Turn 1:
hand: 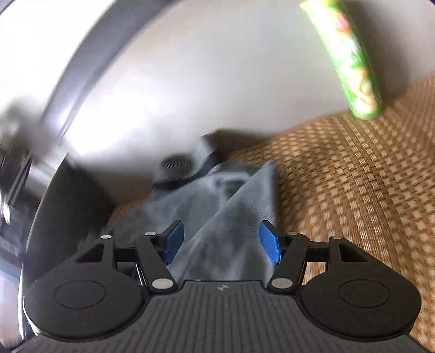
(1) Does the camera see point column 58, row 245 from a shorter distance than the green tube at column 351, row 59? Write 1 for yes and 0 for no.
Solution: 0
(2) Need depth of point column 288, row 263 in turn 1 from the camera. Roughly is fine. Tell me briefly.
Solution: It's 7 cm away.
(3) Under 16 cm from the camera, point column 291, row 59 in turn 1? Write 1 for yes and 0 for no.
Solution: 0
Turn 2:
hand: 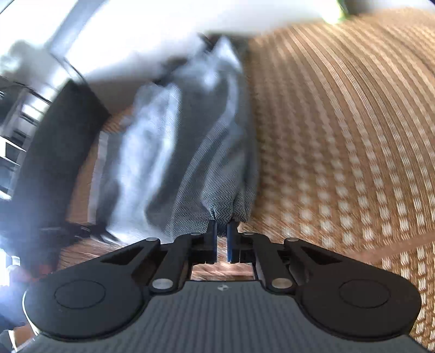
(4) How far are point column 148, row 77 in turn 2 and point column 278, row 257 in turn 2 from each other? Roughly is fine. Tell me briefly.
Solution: I get 57 cm.
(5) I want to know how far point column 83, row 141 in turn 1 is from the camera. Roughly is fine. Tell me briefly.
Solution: Looks like 51 cm.
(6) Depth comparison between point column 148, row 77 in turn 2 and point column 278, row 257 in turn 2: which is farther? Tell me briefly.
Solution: Point column 148, row 77 in turn 2 is further.
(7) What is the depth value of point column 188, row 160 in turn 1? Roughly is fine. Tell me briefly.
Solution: Roughly 44 cm.
